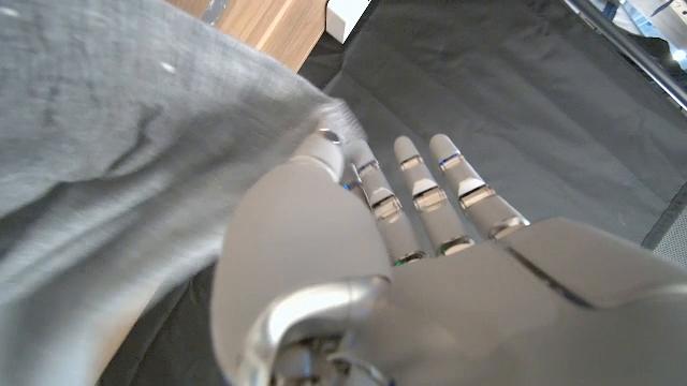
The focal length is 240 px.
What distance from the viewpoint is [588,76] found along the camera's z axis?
1.665 ft

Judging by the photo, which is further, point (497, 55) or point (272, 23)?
point (497, 55)

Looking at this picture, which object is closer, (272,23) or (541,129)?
(272,23)

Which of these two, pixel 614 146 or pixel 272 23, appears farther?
pixel 614 146

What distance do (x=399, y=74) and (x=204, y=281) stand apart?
565 millimetres

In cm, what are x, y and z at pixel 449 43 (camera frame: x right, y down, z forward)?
(22.2, -31.4, 50.4)

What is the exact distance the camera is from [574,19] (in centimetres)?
50.8

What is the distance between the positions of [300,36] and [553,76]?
1.743 ft

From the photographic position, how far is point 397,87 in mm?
501

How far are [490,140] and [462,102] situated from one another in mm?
97

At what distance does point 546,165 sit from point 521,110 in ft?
0.398

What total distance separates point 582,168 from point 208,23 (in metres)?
0.704

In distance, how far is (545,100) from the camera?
0.508 metres

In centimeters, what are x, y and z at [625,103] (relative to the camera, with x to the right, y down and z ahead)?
(60.0, -19.8, 50.8)

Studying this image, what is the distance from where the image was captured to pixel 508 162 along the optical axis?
51.1cm

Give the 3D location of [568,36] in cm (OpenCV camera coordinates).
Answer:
(47.8, -32.9, 50.8)

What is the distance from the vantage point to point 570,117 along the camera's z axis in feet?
1.668

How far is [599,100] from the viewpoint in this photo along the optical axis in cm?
50.8

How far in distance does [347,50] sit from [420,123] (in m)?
0.207

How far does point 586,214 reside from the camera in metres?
0.512

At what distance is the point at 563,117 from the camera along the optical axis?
0.508 m
